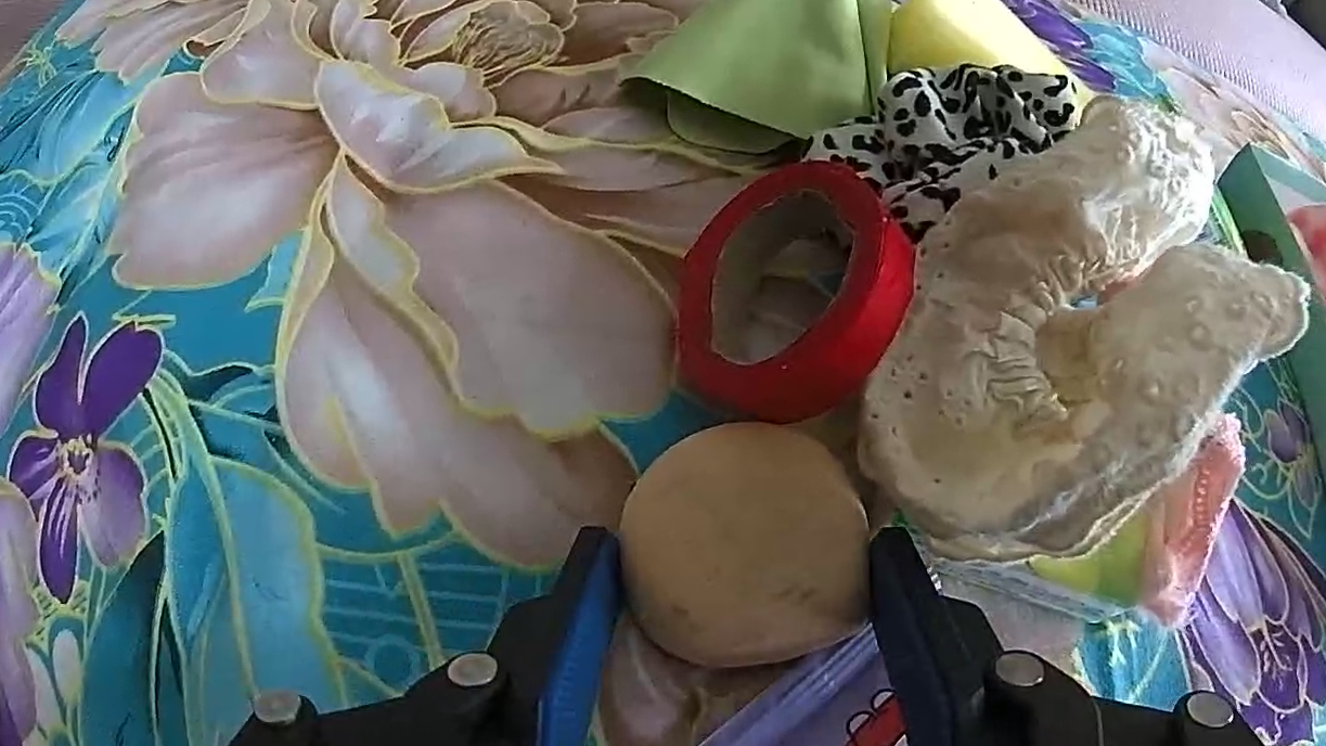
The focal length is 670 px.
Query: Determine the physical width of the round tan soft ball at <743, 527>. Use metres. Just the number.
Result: 0.045
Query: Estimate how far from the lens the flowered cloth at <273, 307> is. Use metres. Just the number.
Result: 0.136
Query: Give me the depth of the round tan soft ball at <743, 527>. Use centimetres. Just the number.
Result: 11.7
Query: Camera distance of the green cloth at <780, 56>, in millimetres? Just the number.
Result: 171
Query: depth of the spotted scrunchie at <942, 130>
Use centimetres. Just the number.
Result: 14.5
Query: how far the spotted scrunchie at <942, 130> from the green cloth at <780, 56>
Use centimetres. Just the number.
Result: 5.4
